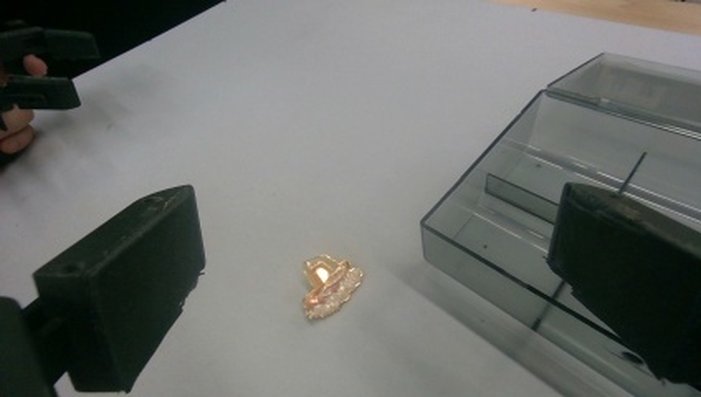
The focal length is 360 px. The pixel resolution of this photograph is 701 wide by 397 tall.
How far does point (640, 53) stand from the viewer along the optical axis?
0.926ft

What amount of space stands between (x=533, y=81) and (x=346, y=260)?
204 millimetres

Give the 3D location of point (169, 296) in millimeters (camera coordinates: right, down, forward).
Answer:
(-37, 20, 73)

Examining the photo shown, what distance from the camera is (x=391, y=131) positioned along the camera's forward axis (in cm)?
27.4

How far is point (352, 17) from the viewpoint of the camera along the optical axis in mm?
409

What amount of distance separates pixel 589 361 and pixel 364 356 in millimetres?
97

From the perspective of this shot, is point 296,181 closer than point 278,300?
No

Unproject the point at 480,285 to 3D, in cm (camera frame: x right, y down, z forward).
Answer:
(6.1, 4.1, 16.7)

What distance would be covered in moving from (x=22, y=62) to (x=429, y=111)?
36.3 centimetres

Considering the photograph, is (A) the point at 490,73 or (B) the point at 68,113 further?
(B) the point at 68,113

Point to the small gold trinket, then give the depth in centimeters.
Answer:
(331, 286), 19.5 centimeters

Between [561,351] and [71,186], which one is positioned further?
[71,186]

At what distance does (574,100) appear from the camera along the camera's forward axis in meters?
0.204

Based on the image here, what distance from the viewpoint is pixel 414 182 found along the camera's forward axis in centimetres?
24.0

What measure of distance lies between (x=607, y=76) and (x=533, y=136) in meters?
0.096

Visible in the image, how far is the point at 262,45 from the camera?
40.9 centimetres

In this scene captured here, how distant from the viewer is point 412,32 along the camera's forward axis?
1.187 feet

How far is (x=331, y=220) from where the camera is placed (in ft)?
0.762
